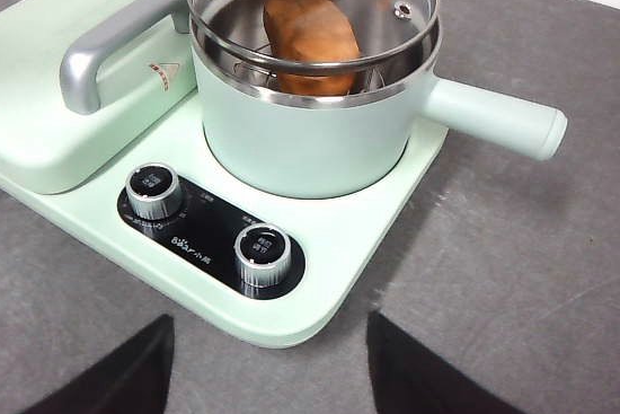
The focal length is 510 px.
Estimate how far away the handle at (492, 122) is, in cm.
29.8
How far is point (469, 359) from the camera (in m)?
0.33
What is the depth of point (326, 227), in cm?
32.9
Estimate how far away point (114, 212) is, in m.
0.33
